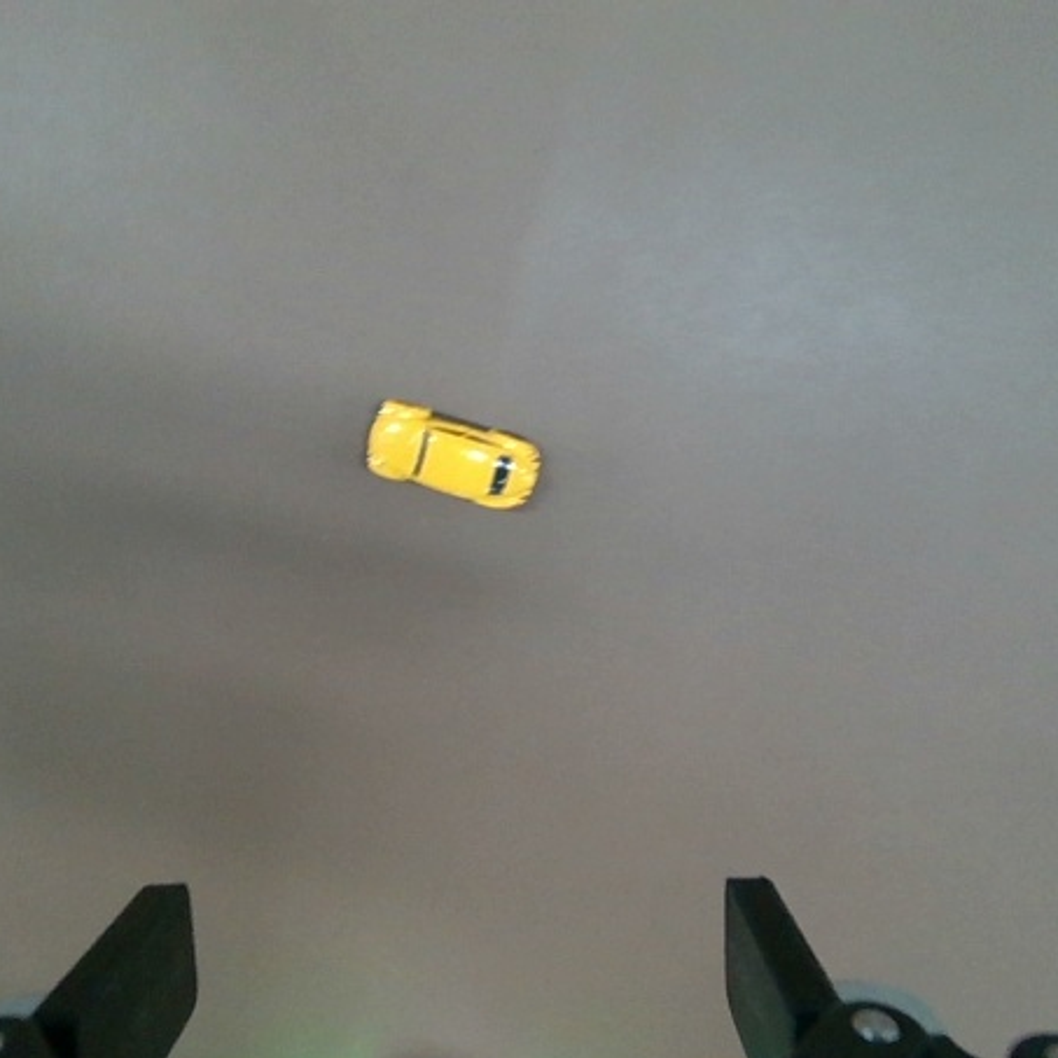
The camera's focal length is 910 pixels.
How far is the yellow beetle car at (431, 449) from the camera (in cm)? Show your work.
Actual size ~ 10.4 cm
Endpoints: (369, 432), (535, 480)
Size in the image = sqrt((535 - 369)**2 + (480 - 432)**2) = 173 px
Distance = focal length * actual size / size in the image = 910 * 10.4 / 173 = 54.7 cm
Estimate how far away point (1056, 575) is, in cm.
55.7
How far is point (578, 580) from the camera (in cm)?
58.7
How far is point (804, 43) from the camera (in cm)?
49.9
